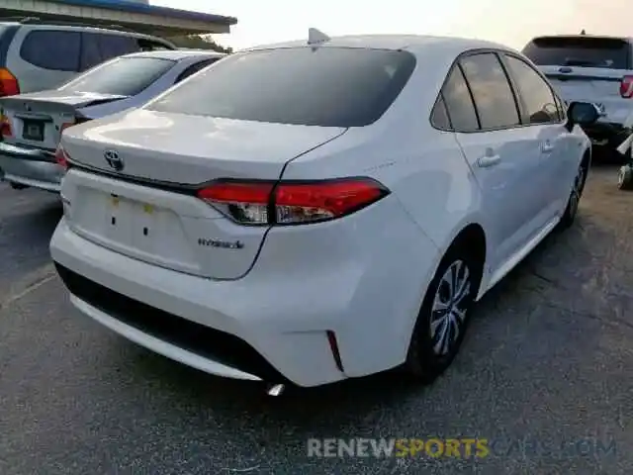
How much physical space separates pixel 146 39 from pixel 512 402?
751 cm

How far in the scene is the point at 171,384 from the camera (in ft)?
8.84

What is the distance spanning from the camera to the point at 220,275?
2.04 metres

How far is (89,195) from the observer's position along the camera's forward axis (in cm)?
242

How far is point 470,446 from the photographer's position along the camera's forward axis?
7.58 feet

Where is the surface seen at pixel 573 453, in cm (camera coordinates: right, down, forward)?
(101, 85, 227)

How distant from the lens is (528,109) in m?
3.55

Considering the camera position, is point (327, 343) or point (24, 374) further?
point (24, 374)

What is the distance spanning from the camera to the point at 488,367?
288 cm

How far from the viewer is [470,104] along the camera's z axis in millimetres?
2863

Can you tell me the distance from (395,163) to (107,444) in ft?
5.17

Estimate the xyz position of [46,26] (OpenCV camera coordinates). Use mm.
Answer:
(-3212, -2516, 6895)

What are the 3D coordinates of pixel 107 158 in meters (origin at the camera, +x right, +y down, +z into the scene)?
(-0.81, -0.31, 2.25)

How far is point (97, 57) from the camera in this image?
7.47m

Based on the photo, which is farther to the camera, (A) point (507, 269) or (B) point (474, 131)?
(A) point (507, 269)

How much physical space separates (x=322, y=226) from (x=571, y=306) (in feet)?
7.52

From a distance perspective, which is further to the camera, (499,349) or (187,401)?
(499,349)

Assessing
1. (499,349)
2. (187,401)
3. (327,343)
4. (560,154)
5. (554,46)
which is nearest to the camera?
(327,343)

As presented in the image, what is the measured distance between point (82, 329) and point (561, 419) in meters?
2.47

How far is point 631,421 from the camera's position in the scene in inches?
97.4

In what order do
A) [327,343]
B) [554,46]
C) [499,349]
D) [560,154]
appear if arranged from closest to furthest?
[327,343] → [499,349] → [560,154] → [554,46]

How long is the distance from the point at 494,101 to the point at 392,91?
3.08 ft

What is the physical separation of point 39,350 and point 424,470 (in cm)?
202
